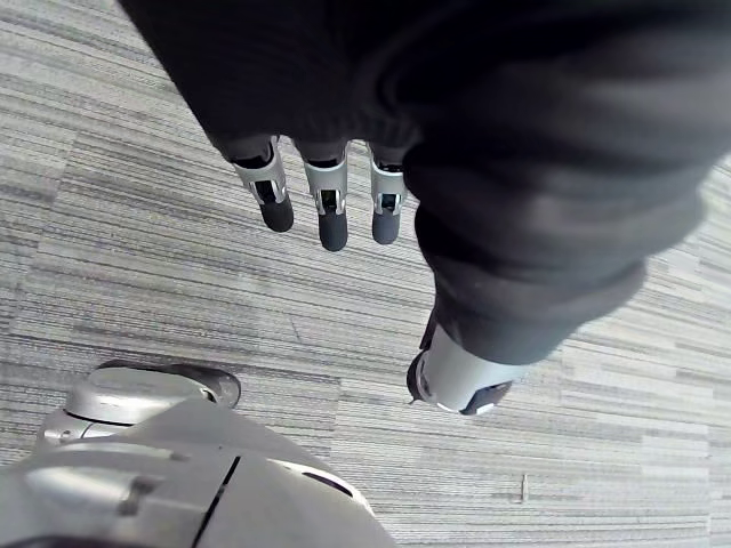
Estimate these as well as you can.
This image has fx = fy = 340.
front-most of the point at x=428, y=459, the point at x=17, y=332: The point at x=17, y=332.
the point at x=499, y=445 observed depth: 0.67 metres.
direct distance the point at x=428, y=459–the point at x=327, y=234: 0.54 metres.
